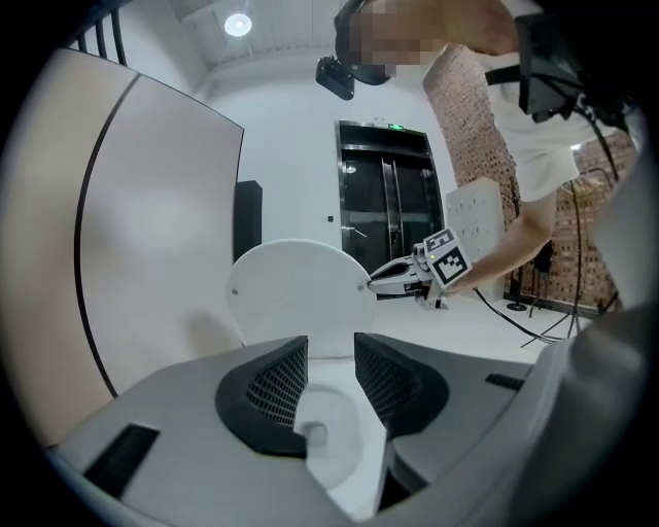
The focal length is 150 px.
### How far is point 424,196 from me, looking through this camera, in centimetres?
254.7cm

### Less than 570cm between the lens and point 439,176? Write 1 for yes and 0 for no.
1

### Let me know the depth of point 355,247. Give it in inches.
99.5in

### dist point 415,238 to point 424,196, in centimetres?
85.6cm

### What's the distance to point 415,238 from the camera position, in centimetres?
255.5cm

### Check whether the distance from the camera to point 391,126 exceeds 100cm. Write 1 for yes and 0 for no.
1

